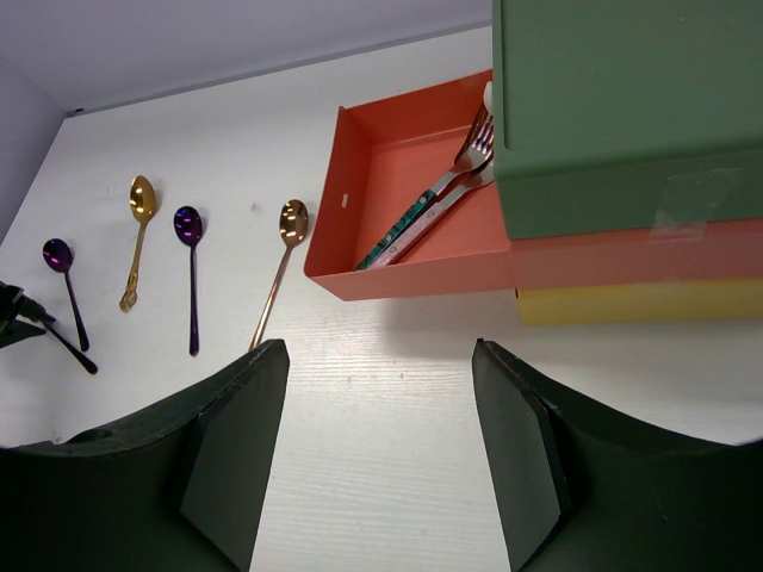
Q: Left or right: which way must the jaws travel to line up with the green drawer seen at (628, 104)? Answer in a sentence.
A: I'm going with right.
Q: From the tips of the fingers, how far is it to the yellow box seen at (698, 298)? Tell me briefly.
A: Approximately 0.295 metres.
Q: From where this photo was taken, how far away is the green drawer seen at (628, 104)? Answer in a sentence.
A: I'd estimate 0.234 metres.
